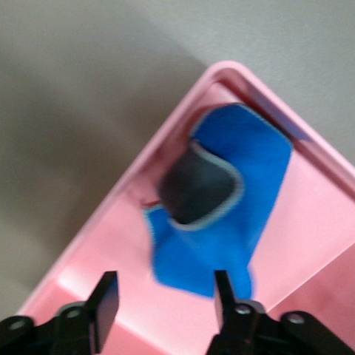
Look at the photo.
How should I move — left/right, up/down — so the gripper aims at the cloth located at (243, 191)? [cm] Return JSON. Positive means left and down. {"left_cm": -5.8, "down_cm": -4.1}
How far past the fingertips, in the pointing direction, is the cloth located at (243, 191)? [cm] Return JSON. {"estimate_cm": 6.9}
